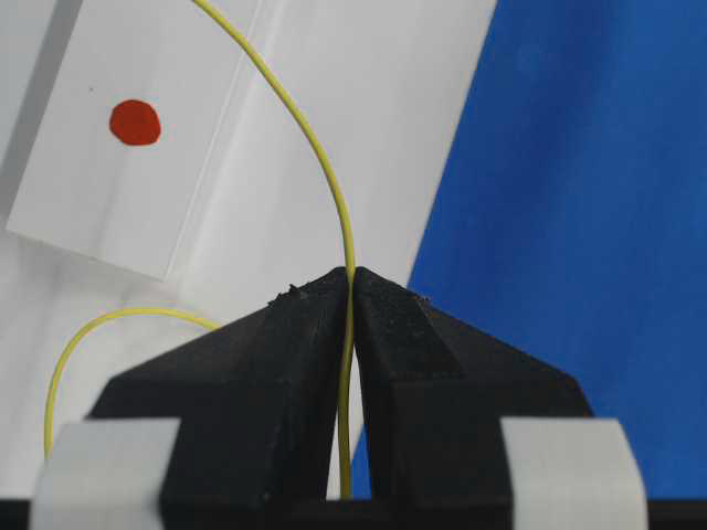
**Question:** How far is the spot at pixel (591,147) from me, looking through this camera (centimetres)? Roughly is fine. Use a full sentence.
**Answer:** Measured from the camera, the spot at pixel (591,147) is 29 centimetres away.

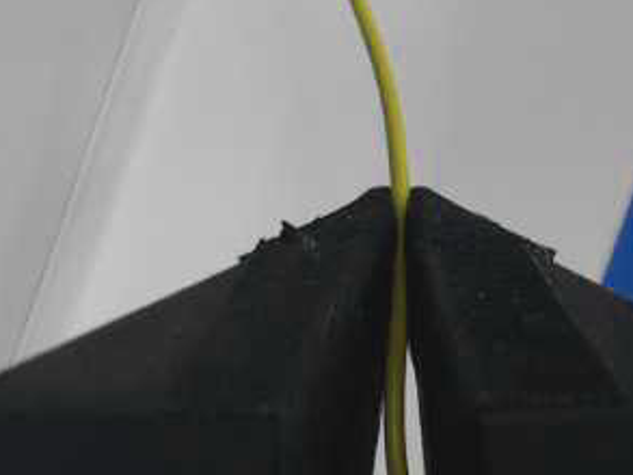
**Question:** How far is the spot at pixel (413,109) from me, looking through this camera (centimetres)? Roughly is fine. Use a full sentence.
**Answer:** Measured from the camera, the spot at pixel (413,109) is 21 centimetres away.

